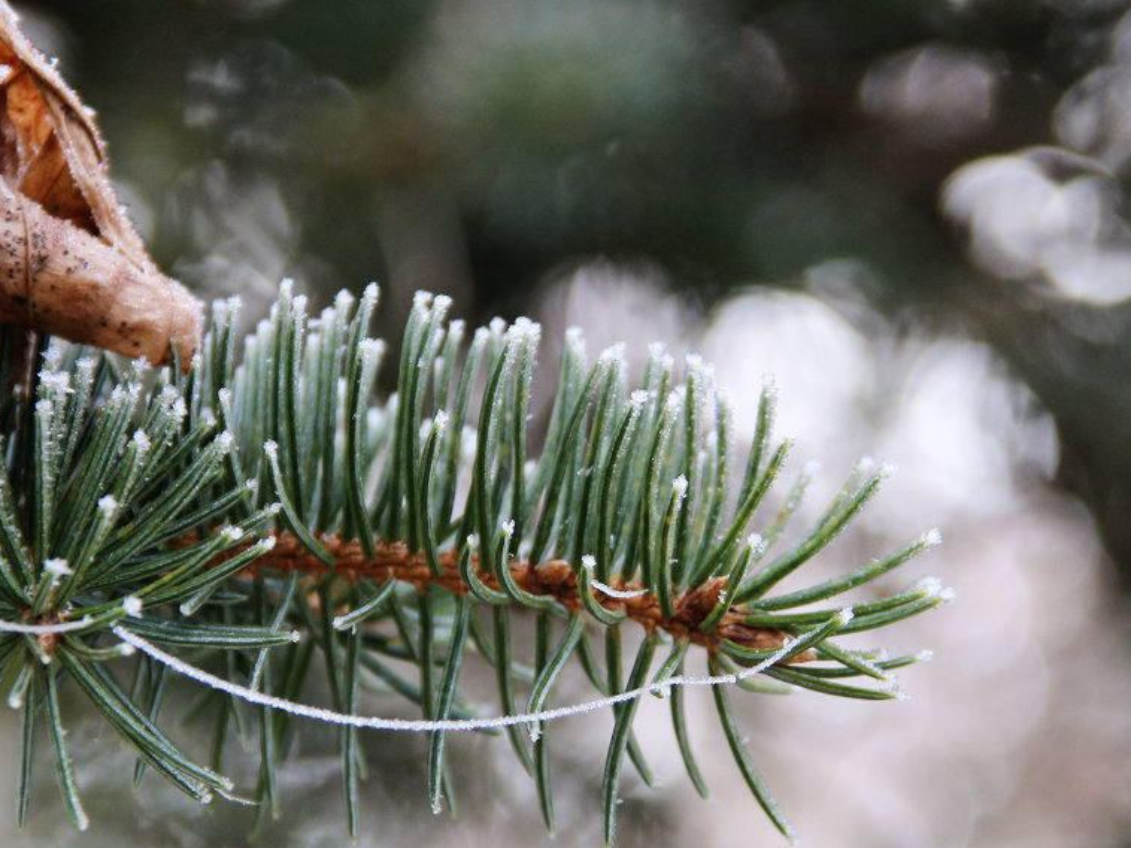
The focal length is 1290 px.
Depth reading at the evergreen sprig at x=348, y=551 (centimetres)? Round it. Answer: 12
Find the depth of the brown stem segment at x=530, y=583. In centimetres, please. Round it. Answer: 12
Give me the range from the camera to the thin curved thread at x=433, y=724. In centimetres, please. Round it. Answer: 11
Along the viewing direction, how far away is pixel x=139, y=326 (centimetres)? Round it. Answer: 11
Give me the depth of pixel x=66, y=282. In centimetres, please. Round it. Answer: 11
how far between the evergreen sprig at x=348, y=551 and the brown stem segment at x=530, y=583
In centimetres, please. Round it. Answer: 2
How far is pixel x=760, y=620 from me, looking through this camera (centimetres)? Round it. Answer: 11
